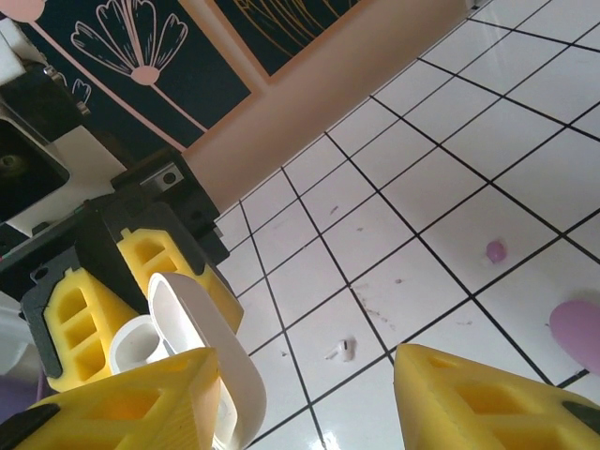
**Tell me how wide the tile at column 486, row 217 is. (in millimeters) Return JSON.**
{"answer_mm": 94}

